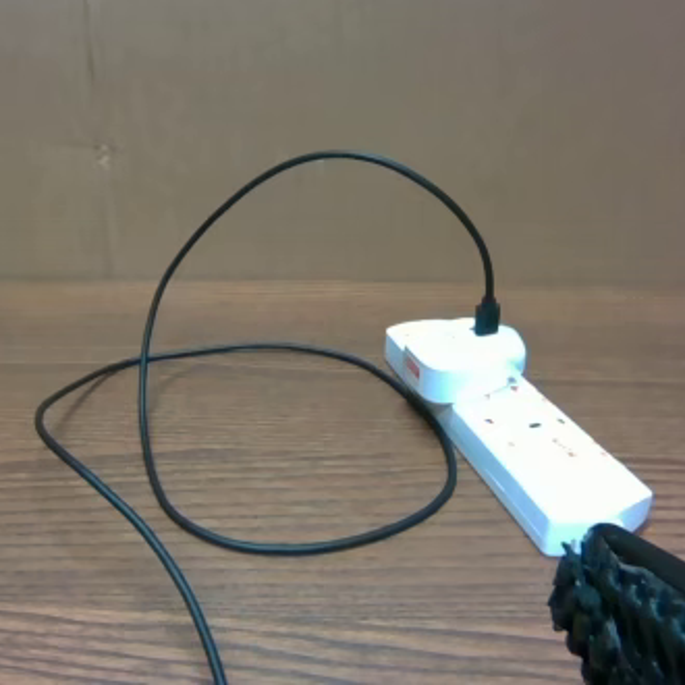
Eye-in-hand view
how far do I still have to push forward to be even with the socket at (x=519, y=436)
Roughly 0.233 m.
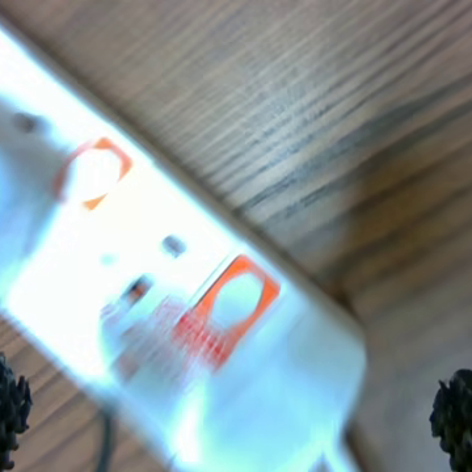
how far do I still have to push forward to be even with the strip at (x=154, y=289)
Roughly 0.034 m.
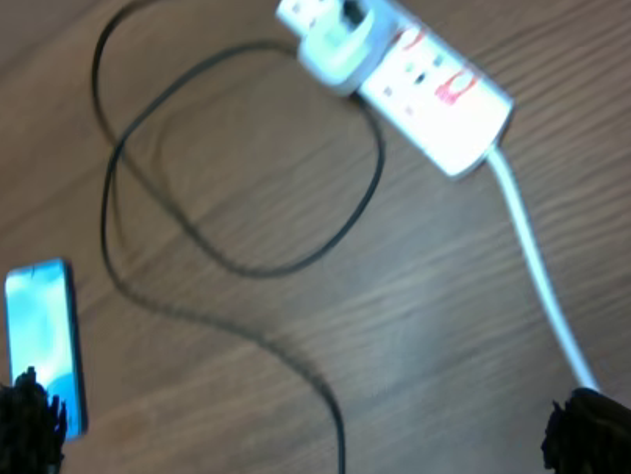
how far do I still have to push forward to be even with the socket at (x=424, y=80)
Roughly 0.310 m.
